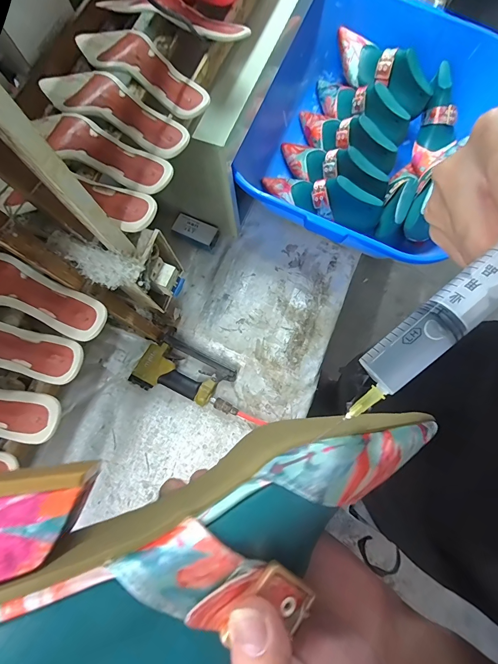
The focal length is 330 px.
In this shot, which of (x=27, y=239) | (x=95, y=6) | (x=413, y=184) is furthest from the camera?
(x=413, y=184)

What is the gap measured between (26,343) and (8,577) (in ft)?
1.209

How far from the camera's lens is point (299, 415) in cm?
69.9

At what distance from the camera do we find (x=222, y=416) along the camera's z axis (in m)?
0.695

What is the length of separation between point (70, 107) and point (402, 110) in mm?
661

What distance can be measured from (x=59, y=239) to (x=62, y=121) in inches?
7.30

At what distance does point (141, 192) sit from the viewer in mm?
434

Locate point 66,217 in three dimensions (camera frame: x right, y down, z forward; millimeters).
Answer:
(-206, -129, 370)

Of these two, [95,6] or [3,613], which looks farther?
[95,6]

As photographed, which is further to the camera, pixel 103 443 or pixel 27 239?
pixel 103 443

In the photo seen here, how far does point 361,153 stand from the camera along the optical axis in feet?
2.251

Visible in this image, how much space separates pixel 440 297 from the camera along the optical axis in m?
0.142

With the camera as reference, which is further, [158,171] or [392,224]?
[392,224]

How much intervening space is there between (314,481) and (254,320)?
599 mm

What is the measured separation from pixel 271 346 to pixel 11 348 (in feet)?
1.530

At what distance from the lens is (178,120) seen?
0.469m

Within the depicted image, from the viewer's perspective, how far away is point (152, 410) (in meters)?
0.707

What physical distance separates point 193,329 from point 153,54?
481 millimetres

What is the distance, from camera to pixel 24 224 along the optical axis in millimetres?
449

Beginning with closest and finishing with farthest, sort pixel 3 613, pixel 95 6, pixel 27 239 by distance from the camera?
pixel 3 613
pixel 27 239
pixel 95 6

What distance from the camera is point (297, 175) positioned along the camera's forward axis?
785 millimetres

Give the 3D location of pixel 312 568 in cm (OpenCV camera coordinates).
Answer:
(3.7, 13.7, 19.0)

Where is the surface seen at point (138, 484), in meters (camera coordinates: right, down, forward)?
(-0.227, 0.313, 0.672)
